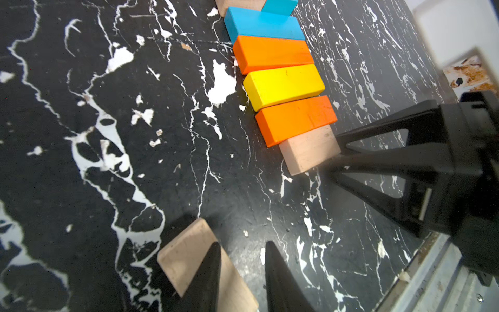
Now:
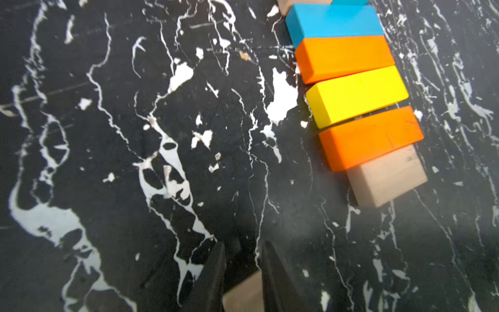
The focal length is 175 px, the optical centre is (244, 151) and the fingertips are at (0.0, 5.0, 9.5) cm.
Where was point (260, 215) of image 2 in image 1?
[202, 184]
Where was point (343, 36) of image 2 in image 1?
[272, 37]
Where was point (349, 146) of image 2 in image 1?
[278, 123]
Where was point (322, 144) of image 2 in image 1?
[258, 124]
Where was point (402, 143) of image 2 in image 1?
[321, 123]
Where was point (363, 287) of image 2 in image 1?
[296, 241]
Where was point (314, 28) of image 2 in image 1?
[248, 29]
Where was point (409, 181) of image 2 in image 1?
[327, 152]
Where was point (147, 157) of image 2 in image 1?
[82, 131]
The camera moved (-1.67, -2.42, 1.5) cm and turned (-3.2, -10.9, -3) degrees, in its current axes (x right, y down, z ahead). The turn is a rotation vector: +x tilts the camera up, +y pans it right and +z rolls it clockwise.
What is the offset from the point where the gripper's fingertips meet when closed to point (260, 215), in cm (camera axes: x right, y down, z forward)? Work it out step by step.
In image 1: (202, 184)
Lens distortion: small
Without the rotation = (202, 184) rotated by (3.2, 10.9, 3) degrees = (235, 172)
Disparity in y = 172 - 215 = -43 px
Pixels from centre = 172 - 151 = 21 px
Depth = (focal length · move down - pixels from centre · move ahead) / disparity = (175 · (-2.42) - 21 · 1.5) / (-43) = (-423.5 - 31.5) / (-43) = -455 / (-43) = 10.6 cm
Right of the camera ≈ 1.0 cm
Down from the camera ≈ 3.6 cm
Offset = (right, down, depth) - fingertips = (1.0, 3.6, 10.6) - (0.0, 5.0, 9.5) = (1.0, -1.4, 1.1) cm
Would closing now pinch that exact spot? no
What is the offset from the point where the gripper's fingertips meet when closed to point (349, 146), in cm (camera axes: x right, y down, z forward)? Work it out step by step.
In image 1: (278, 123)
Lens distortion: small
Without the rotation = (278, 123) rotated by (3.2, 10.9, 3) degrees = (317, 114)
Disparity in x = 317 - 349 = -32 px
Pixels from centre = 317 - 244 = 73 px
Depth = (focal length · move right - pixels from centre · move ahead) / disparity = (175 · (-1.67) - 73 · 1.5) / (-32) = (-292.25 - 109.5) / (-32) = -401.75 / (-32) = 12.6 cm
Right of the camera = (x - centre x) · depth / focal length = (349 - 244) · 12.6 / 175 = 7.6 cm
Down from the camera = (y - centre y) · depth / focal length = (146 - 151) · 12.6 / 175 = -0.4 cm
Offset = (right, down, depth) - fingertips = (7.6, -0.4, 12.6) - (0.0, 5.0, 9.5) = (7.6, -5.4, 3.1) cm
Would closing now pinch that exact spot? no
